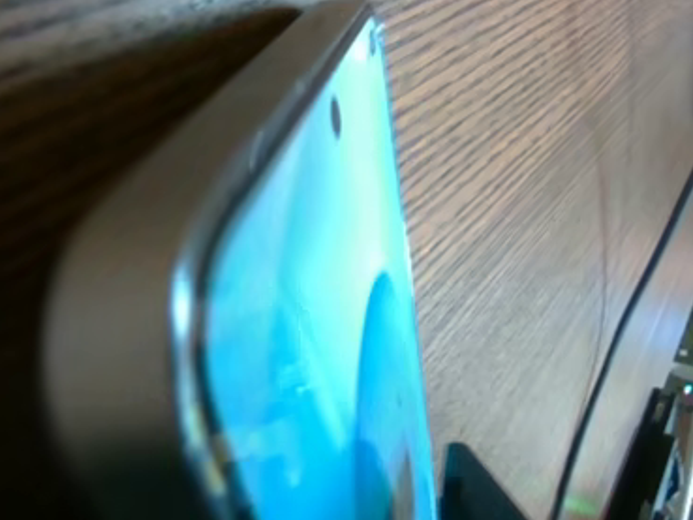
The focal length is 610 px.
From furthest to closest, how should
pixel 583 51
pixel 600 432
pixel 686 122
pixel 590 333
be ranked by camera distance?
pixel 686 122, pixel 600 432, pixel 590 333, pixel 583 51

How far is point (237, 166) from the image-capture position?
6.2 centimetres

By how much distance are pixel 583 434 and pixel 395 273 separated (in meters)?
0.240

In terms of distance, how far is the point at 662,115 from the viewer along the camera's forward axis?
296 mm

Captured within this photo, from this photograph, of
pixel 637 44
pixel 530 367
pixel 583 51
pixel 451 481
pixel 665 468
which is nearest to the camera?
pixel 451 481

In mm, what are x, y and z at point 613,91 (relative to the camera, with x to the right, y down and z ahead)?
(96, -61, 214)

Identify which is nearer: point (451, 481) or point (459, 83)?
point (451, 481)

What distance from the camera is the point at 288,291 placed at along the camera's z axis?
0.066 meters

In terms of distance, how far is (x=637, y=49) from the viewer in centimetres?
23.2

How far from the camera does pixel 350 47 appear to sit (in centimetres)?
7.6

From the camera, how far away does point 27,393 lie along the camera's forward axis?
62 mm

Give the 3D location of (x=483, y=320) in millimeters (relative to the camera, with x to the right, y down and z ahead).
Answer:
(36, 16, 157)

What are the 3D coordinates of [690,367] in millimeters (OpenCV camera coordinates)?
(1136, 353, 1953)

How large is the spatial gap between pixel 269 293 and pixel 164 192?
15mm

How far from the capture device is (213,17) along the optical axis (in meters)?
0.071

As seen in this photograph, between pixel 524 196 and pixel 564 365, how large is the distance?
100mm

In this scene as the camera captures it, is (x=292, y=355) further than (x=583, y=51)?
No

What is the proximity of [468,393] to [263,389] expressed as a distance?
0.106m

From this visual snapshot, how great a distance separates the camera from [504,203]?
0.152m

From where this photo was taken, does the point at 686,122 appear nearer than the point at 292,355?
No

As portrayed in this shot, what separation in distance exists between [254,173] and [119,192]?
0.048 feet

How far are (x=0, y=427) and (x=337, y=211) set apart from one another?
42mm

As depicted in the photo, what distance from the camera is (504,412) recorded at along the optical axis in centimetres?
18.6
